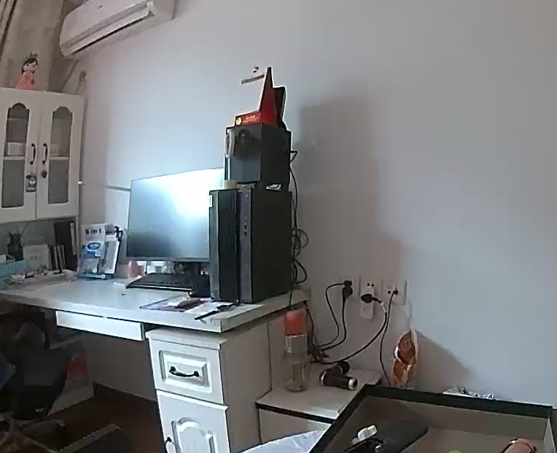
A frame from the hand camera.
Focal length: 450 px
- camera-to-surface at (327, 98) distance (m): 1.66
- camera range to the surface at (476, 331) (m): 1.36
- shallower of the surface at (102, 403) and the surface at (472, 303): surface at (472, 303)
